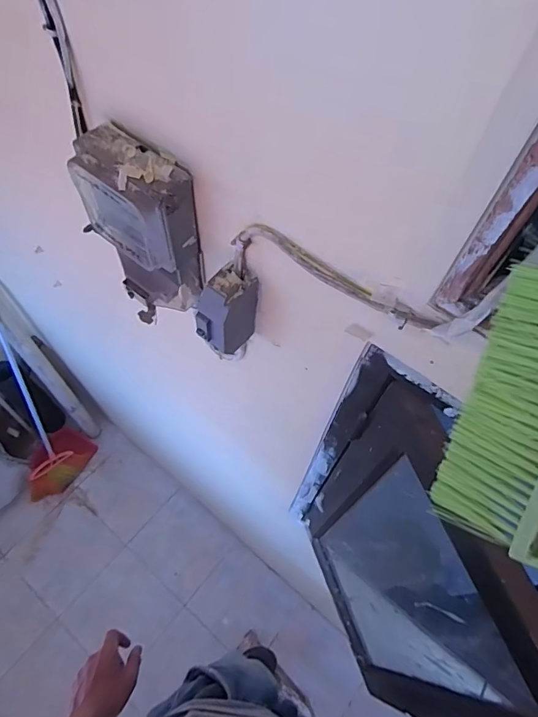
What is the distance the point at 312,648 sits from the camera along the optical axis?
2.19 m

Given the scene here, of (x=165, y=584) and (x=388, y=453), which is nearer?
(x=388, y=453)

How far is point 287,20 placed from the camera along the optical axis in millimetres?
436

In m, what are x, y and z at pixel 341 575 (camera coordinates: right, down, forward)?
(0.174, 0.519, 1.077)

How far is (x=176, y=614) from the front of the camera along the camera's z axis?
2256mm

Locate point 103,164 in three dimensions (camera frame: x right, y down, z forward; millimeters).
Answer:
(-172, -202, 468)

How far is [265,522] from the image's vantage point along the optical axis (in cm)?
251.0

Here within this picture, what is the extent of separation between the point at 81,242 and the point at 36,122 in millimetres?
509

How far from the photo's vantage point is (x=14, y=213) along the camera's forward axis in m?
1.59

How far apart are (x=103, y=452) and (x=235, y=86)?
2479 millimetres

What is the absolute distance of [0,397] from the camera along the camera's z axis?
2288 mm

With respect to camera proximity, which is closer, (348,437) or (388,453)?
(388,453)

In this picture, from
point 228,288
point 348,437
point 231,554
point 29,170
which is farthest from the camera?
point 231,554

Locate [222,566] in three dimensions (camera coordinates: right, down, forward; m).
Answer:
(-0.248, 1.113, 2.410)

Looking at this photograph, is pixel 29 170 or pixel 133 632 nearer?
pixel 29 170

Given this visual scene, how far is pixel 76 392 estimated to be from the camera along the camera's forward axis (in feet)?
8.16

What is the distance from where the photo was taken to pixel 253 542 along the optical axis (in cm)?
247.6

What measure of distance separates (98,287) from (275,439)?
4.196 ft

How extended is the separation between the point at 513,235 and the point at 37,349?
7.465ft

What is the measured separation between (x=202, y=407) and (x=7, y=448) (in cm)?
111.6

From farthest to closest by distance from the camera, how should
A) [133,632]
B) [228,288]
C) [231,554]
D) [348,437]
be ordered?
[231,554], [133,632], [348,437], [228,288]

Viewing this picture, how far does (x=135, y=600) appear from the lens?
2.28 metres

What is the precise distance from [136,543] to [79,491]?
456mm
